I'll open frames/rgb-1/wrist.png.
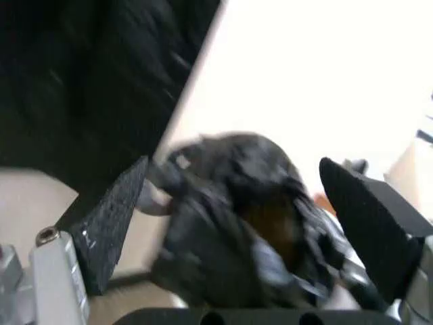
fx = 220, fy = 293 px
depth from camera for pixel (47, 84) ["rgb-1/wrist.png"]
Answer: 31.2 centimeters
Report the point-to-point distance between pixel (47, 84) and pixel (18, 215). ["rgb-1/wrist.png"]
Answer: 21.7 centimeters
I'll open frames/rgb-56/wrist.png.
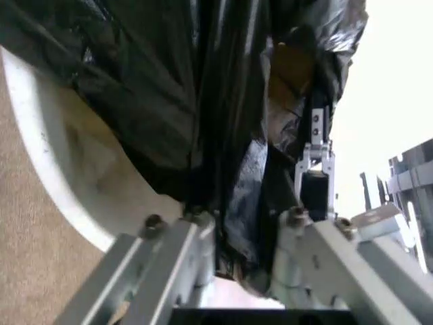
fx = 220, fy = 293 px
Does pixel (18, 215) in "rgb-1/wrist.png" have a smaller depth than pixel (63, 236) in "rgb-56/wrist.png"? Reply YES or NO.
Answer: YES
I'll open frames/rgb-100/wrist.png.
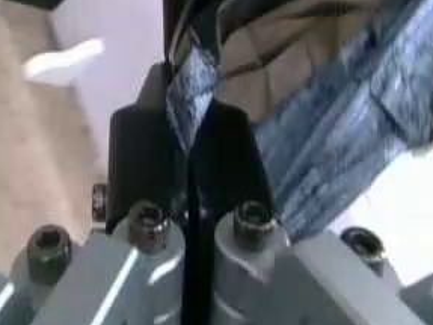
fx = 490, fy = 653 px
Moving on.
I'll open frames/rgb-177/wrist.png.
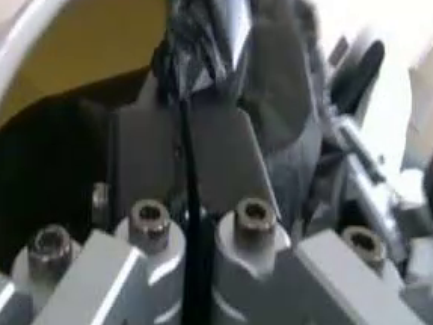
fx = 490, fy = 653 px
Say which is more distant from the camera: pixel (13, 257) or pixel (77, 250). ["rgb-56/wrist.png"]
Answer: Pixel (77, 250)
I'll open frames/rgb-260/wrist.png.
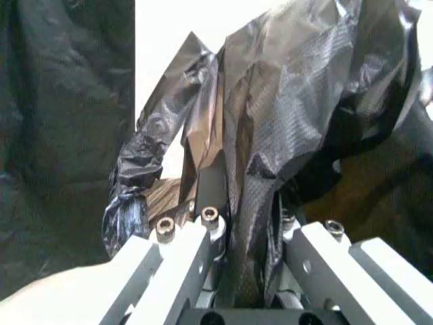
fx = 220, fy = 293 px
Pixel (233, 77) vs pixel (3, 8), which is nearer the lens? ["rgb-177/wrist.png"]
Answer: Pixel (233, 77)
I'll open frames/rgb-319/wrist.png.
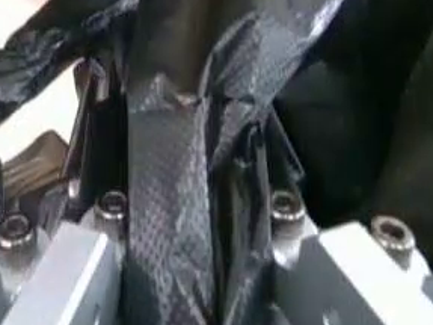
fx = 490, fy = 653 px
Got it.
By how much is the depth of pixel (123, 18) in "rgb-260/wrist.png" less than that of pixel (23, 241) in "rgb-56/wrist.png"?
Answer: 9.7 centimeters
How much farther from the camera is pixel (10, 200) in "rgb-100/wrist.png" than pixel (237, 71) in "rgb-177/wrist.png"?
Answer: 55.7 centimeters
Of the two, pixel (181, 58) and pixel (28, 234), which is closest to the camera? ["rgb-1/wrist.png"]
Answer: Pixel (181, 58)
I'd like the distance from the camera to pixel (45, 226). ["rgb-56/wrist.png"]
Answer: 45.9 centimeters
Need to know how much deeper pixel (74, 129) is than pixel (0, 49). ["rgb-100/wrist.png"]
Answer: 12.8 centimeters
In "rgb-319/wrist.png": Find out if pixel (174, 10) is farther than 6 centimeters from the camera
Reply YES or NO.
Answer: YES
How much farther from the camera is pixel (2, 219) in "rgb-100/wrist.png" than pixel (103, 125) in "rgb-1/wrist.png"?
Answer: 30.0 centimeters
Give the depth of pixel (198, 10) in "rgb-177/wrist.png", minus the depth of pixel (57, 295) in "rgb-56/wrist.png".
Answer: -32.6 centimeters
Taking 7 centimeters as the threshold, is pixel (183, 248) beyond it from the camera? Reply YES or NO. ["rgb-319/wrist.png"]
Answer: YES
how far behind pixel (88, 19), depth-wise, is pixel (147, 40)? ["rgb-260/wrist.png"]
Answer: 12.8 centimeters
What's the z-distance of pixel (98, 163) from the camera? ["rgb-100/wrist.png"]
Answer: 96.7 centimeters
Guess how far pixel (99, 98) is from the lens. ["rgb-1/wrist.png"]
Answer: 34.6 centimeters
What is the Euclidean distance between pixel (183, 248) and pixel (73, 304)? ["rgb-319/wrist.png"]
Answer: 2.5 centimeters
